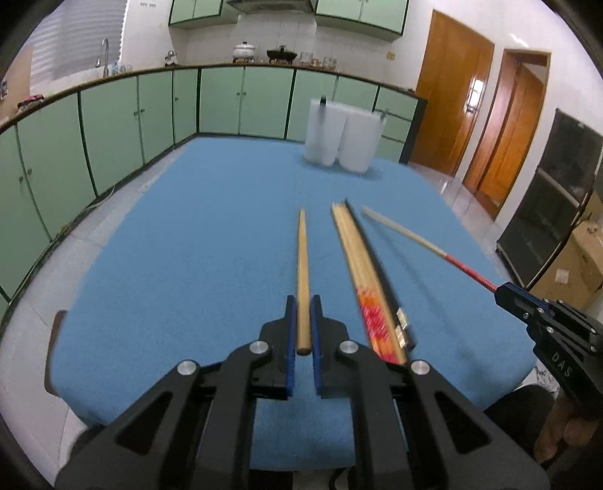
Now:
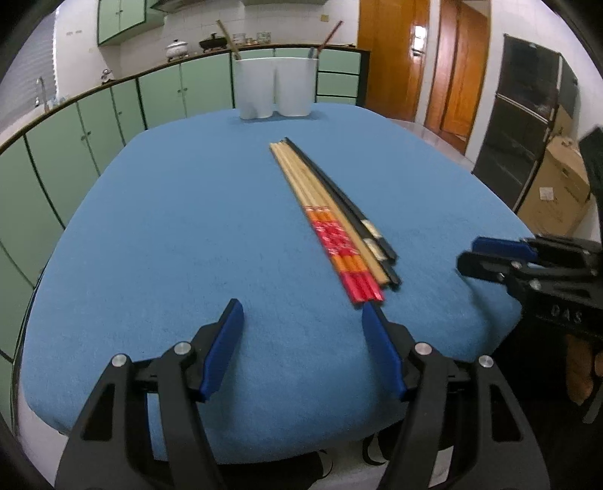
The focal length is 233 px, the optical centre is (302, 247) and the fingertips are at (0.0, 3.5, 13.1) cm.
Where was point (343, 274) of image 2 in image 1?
[376, 353]
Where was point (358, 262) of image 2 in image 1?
[388, 345]
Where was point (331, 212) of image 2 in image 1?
[376, 296]
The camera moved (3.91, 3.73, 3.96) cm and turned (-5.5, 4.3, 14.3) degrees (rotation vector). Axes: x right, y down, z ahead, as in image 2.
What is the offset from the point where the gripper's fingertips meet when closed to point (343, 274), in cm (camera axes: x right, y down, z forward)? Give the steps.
In image 1: (376, 353)
Lens distortion: too large to triangulate
Depth by eye: about 13.8 cm
Right of the camera = (x - centre x) * depth / focal length = (343 - 302) * 13.8 / 233 = 2.4 cm
Down from the camera = (y - centre y) * depth / focal length = (274 - 247) * 13.8 / 233 = 1.6 cm
From the fingertips = (right, down, depth) - fingertips = (2.4, 1.6, 13.8) - (0.0, 3.5, 13.1) = (2.4, -1.9, 0.7) cm
If I closed now, would that point be between the fingertips? maybe
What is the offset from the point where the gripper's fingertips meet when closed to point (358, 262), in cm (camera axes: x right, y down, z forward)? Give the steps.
In image 1: (388, 345)
Lens distortion: too large to triangulate
Depth by eye: about 14.3 cm
Right of the camera = (x - centre x) * depth / focal length = (358 - 302) * 14.3 / 233 = 3.4 cm
Down from the camera = (y - centre y) * depth / focal length = (262 - 247) * 14.3 / 233 = 0.9 cm
From the fingertips = (right, down, depth) - fingertips = (3.4, 0.9, 14.3) - (0.0, 3.5, 13.1) = (3.4, -2.6, 1.2) cm
If I closed now, would that point be between the fingertips? no
